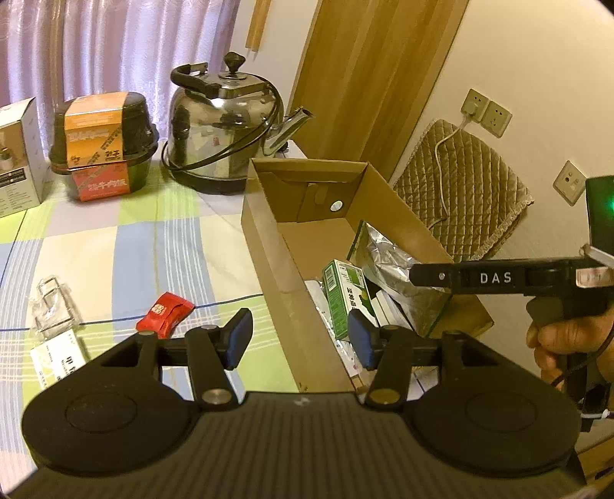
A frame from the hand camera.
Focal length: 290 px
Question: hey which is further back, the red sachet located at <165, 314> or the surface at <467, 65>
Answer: The surface at <467, 65>.

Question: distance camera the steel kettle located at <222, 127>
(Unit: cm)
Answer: 44.4 centimeters.

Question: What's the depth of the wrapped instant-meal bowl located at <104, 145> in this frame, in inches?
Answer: 13.9 inches.

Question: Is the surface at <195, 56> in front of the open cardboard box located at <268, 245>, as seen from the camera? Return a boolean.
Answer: False

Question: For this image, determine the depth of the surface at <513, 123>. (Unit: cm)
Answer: 59.6 centimeters.

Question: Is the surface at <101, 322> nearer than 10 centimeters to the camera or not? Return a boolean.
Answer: False

